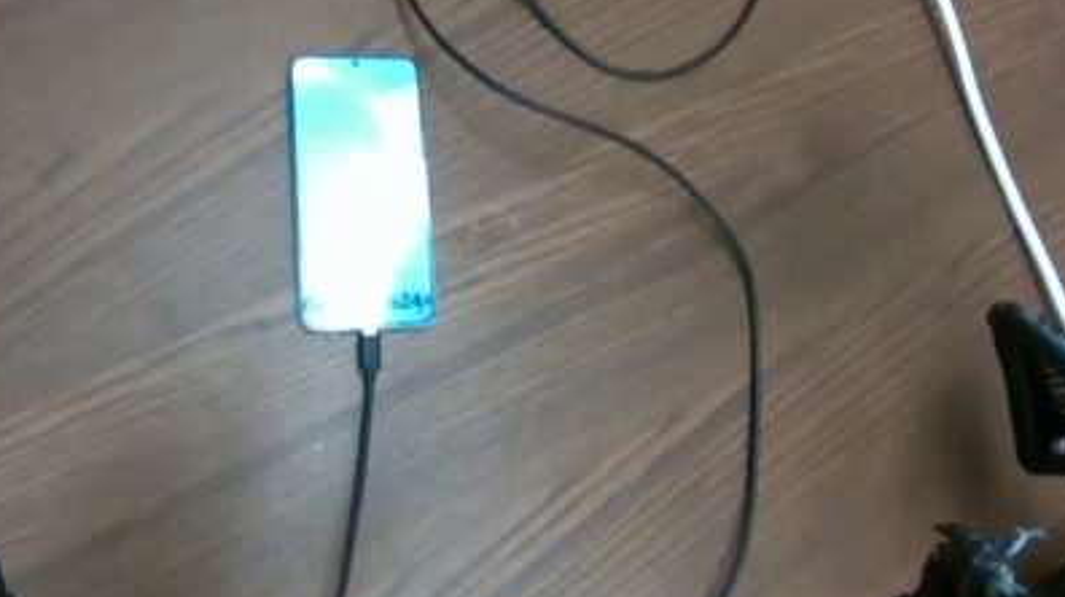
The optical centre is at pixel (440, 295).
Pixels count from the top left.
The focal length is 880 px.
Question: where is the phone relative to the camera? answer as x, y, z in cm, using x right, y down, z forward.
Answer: -4.3, -7.0, 49.5

